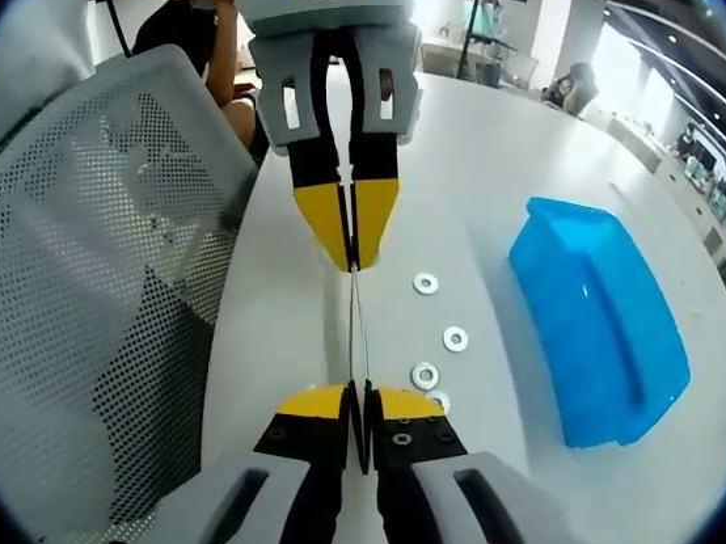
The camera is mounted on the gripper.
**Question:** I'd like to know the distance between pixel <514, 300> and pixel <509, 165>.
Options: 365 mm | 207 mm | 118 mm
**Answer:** 207 mm

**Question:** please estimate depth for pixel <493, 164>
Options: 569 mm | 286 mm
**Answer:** 286 mm

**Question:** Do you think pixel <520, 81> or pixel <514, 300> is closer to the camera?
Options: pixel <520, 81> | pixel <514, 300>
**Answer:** pixel <514, 300>

